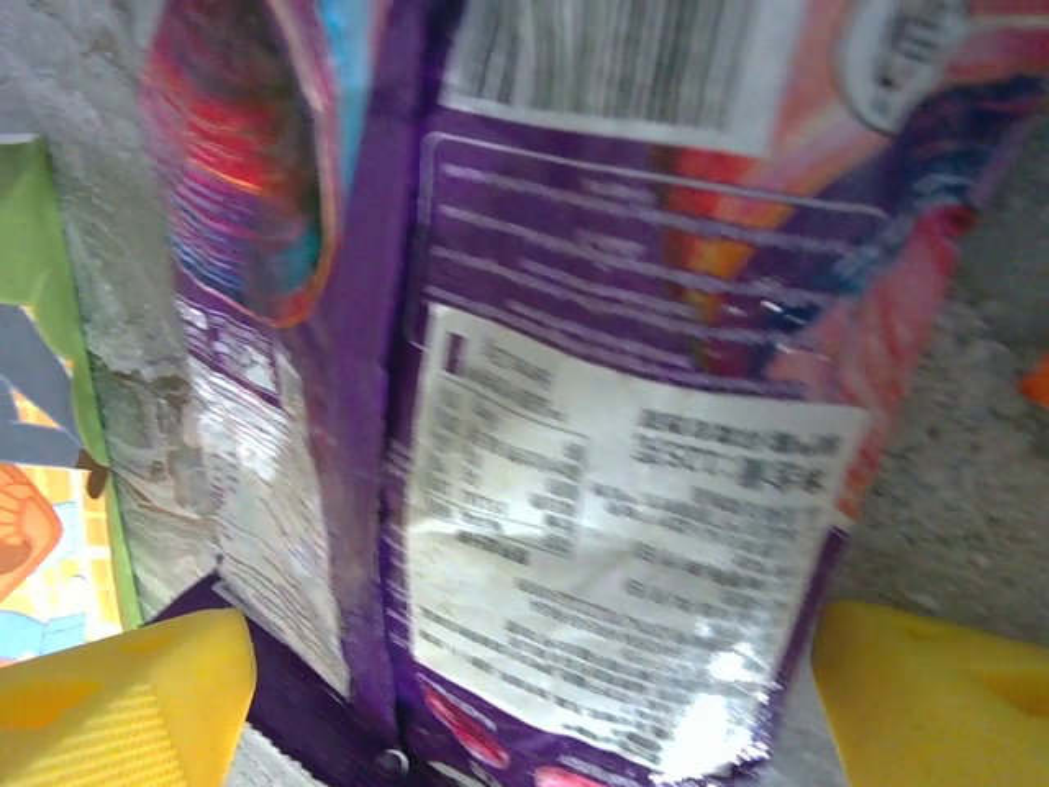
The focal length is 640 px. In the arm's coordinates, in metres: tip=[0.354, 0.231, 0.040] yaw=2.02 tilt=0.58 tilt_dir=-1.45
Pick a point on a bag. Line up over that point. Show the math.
Bag: pixel (68, 589)
Spot straight below the gripper: (533, 636)
Error right in the image ≈ -0.156 m
Error up in the image ≈ -0.039 m (measured parallel to the ground, though from here the point appears above the landing spot)
Image right, in the arm's axes = (cos(yaw), sin(yaw)) = (cos(2.02), sin(2.02)) = (-0.434, 0.901)
Image up, in the arm's axes = (-sin(yaw), cos(yaw)) = (-0.901, -0.434)
Move = error right · image right + error up · image up = -0.156 · (-0.434, 0.901) + (-0.039) · (-0.901, -0.434) = (0.103, -0.124) m
New position = tip + move = (0.354, 0.231) + (0.103, -0.124) = (0.457, 0.107) m
Length of the move = √(0.103² + (-0.124)²) = 0.161 m
Already lined up (within 0.02 m)? 0.161 ≥ 0.02, so no
